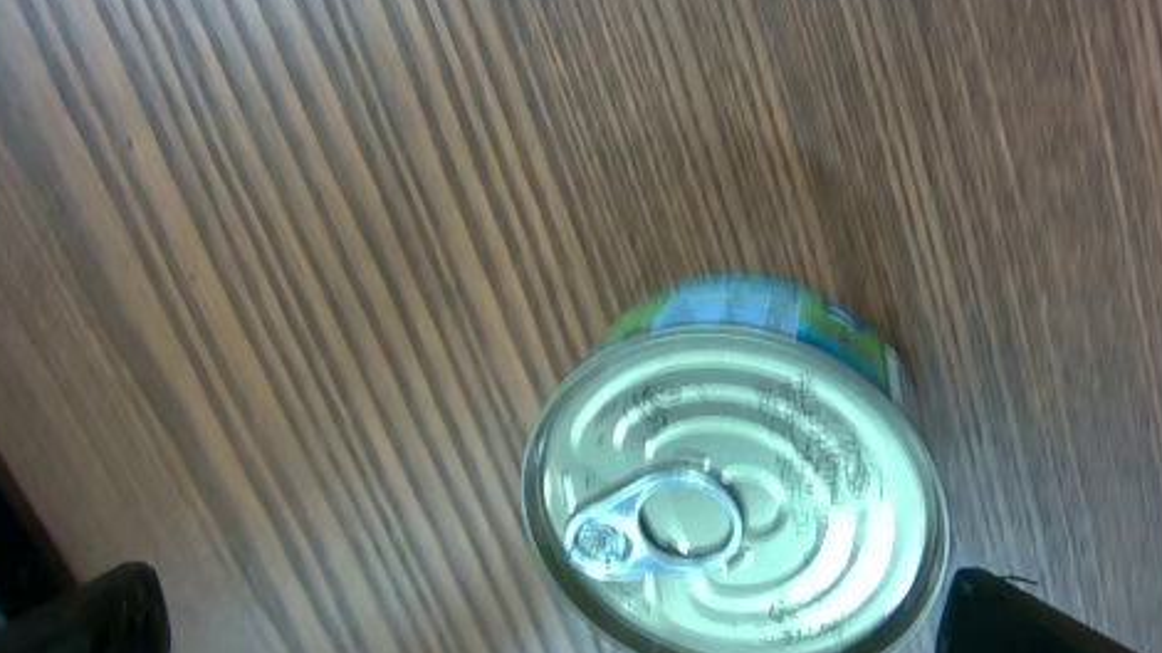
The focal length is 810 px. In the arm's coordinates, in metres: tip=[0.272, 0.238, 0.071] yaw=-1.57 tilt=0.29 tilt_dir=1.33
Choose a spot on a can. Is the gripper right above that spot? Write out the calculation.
Can: pixel (735, 500)
Where the gripper would land: (633, 415)
Gap right in the picture ≈ 0.019 m
Gap up in the picture ≈ -0.013 m
Picture right, in the arm's axes = (cos(yaw), sin(yaw)) = (cos(-1.57), sin(-1.57)) = (0.001, -1.000)
Picture up, in the arm's axes = (-sin(yaw), cos(yaw)) = (1.000, 0.001)
Move = gap right · picture right + gap up · picture up = 0.019 · (0.001, -1.000) + (-0.013) · (1.000, 0.001) = (-0.013, -0.019) m
New position = tip + move = (0.272, 0.238) + (-0.013, -0.019) = (0.259, 0.219) m
Length of the move = √((-0.013)² + (-0.019)²) = 0.023 m
Lined up (within 0.02 m)? 0.023 ≥ 0.02, so no
